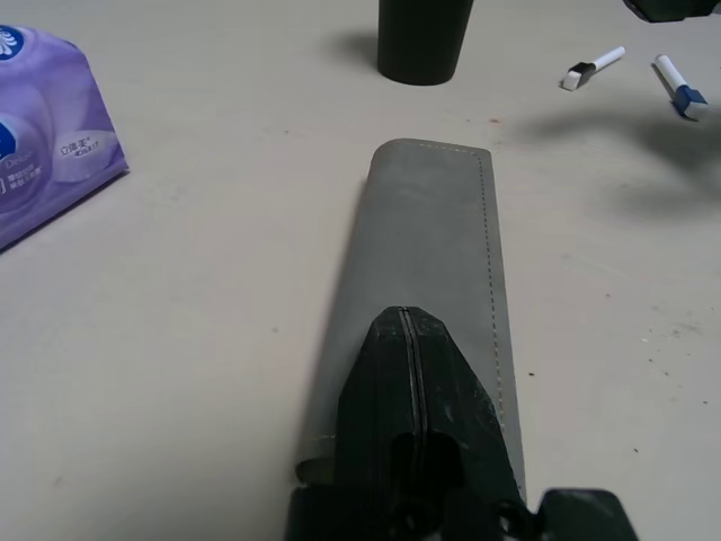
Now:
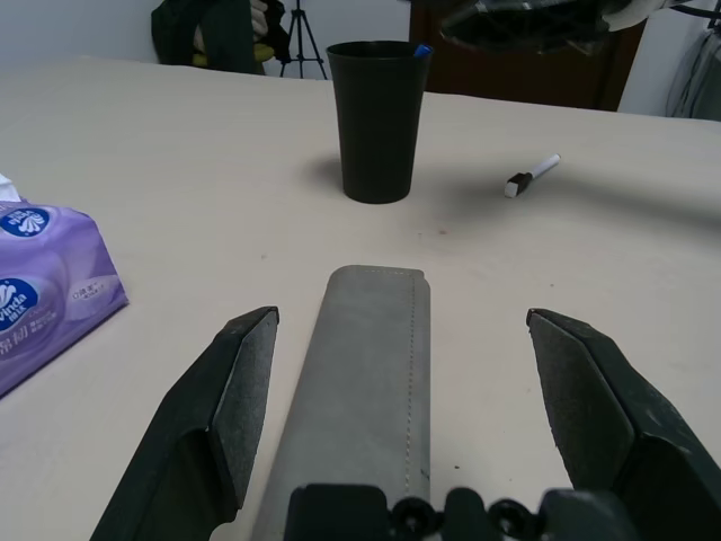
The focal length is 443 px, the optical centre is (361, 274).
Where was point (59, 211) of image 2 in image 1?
[36, 34]
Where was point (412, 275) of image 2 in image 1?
[478, 154]
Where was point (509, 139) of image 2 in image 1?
[562, 29]
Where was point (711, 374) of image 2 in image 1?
out of view
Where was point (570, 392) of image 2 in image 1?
on the gripper
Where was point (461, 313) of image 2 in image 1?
[524, 208]
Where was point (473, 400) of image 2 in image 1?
[547, 302]
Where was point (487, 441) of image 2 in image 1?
[567, 347]
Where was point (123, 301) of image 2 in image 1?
[122, 168]
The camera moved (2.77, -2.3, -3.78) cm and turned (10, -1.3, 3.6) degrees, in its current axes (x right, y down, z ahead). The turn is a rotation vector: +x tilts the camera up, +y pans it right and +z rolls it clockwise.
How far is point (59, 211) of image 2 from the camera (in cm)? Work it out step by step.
In image 1: (36, 34)
Lens distortion: small
Without the rotation = (36, 34) rotated by (-10, 1.3, -3.6) degrees = (62, 147)
Shift in y = 147 - 211 = -64 px
Pixels from centre = 147 - 274 = -127 px
Depth = (focal length * move down - pixels from centre * move ahead) / shift = (443 * (-2.3) - (-127) * (-3.78)) / (-64) = (-1018.9 - 480.06) / (-64) = -1498.96 / (-64) = 23.4 cm
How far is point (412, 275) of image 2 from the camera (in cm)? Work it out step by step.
In image 1: (478, 154)
Lens distortion: small
Without the rotation = (478, 154) rotated by (-10, 1.3, -3.6) degrees = (480, 226)
Shift in x = 480 - 412 = 68 px
Pixels from centre = 480 - 361 = 119 px
Depth = (focal length * move right - pixels from centre * move ahead) / shift = (443 * 2.77 - 119 * (-3.78)) / 68 = (1227.11 - (-449.82)) / 68 = 1676.93 / 68 = 24.7 cm
